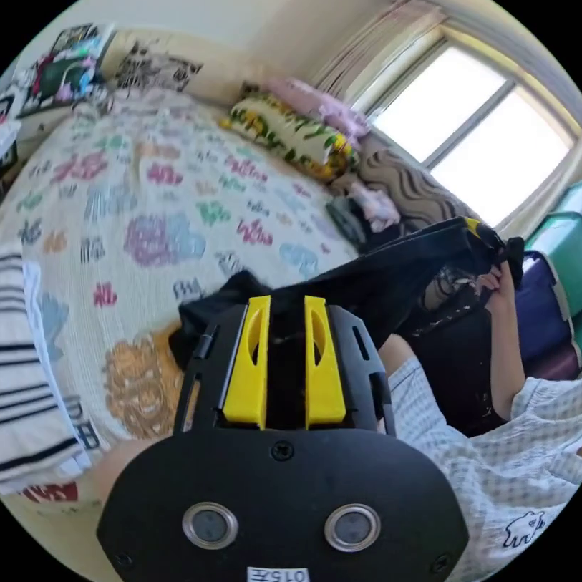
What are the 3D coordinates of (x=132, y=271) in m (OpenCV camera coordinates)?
(-0.285, -0.035, 0.294)

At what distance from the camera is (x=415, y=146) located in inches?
45.62

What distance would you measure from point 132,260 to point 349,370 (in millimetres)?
403

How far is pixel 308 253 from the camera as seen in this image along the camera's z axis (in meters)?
0.62

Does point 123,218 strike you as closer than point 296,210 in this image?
Yes

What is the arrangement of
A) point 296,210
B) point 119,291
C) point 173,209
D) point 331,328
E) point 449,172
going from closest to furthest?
point 331,328, point 119,291, point 173,209, point 296,210, point 449,172

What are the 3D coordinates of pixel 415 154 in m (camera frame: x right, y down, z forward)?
(0.978, -1.070, 1.174)

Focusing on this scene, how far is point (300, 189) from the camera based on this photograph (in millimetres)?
902

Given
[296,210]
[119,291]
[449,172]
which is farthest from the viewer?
[449,172]

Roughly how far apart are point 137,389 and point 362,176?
135.6 centimetres

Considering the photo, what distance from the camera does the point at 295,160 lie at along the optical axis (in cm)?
103.6

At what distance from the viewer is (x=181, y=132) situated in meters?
0.65

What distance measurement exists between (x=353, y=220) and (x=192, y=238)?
707 mm

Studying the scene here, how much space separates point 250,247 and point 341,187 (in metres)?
0.90

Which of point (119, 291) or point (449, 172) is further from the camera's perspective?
point (449, 172)

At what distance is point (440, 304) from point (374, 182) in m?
0.76

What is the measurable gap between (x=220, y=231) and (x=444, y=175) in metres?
1.61

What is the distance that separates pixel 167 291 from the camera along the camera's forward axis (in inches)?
12.51

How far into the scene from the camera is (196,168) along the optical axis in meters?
0.55

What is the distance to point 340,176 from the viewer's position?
1.14 meters

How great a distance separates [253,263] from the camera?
468 mm

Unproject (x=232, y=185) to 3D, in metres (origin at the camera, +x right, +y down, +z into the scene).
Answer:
(-0.195, -0.351, 0.601)

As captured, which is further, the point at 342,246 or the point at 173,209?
the point at 342,246
